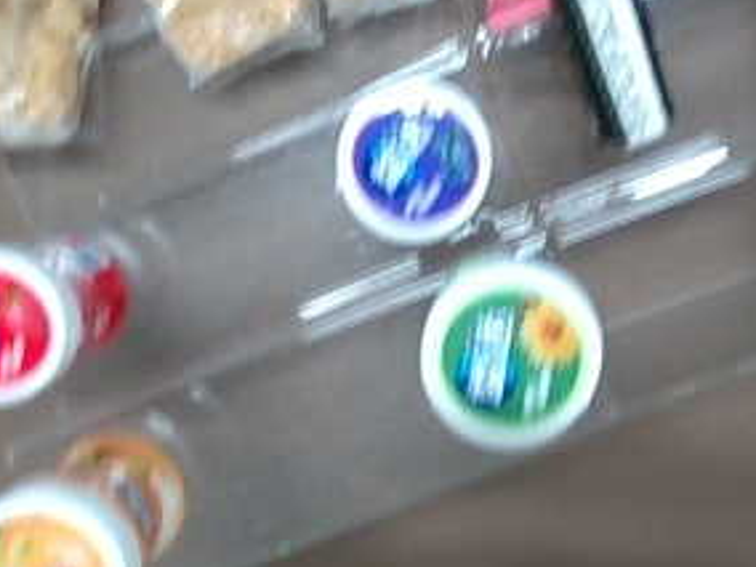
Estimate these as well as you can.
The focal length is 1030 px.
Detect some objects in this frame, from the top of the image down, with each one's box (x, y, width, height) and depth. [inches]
1. white-lidded plastic cup: [335, 80, 157, 165]; 14.2 in
2. white round object: [421, 261, 183, 192]; 12.2 in

